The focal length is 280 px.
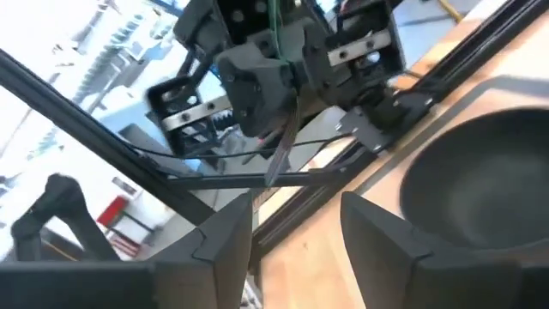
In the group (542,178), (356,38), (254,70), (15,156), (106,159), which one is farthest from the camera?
(15,156)

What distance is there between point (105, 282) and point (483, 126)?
1.098 ft

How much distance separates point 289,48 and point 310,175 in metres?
0.332

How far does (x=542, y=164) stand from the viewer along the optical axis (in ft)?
0.797

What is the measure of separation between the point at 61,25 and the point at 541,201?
16.158 feet

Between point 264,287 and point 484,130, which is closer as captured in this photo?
point 484,130

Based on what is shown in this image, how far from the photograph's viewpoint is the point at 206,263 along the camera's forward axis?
55 mm

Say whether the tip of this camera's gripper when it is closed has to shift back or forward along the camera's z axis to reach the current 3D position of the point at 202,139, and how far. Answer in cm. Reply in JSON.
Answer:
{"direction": "forward", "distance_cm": 10.6}

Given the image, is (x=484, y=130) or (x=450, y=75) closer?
(x=484, y=130)

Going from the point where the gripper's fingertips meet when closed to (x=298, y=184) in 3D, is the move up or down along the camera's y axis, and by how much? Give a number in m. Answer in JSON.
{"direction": "down", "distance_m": 0.032}

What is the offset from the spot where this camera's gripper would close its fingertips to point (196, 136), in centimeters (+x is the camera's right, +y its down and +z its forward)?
(-6.9, -3.4, 10.5)

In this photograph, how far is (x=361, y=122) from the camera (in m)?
0.558

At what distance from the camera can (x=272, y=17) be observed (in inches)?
8.00

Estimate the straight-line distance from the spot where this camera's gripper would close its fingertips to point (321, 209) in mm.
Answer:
415

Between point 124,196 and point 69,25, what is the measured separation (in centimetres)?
279.0

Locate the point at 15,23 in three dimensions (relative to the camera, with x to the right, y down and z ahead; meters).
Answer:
(-3.215, -1.657, 3.460)

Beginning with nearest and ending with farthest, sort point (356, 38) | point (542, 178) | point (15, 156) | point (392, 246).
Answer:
point (392, 246)
point (356, 38)
point (542, 178)
point (15, 156)

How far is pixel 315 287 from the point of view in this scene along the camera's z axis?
390 millimetres

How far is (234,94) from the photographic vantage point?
182 millimetres

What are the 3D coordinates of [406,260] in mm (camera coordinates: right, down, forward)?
(31, 24, 64)

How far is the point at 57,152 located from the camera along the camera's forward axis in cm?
446.9

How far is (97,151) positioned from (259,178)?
265 millimetres

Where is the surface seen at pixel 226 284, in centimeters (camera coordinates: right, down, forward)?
(-1.1, 3.0, 6.6)

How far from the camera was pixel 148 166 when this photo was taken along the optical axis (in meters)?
0.463

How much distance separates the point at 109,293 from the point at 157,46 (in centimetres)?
506.4

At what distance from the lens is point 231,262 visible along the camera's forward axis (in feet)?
0.227
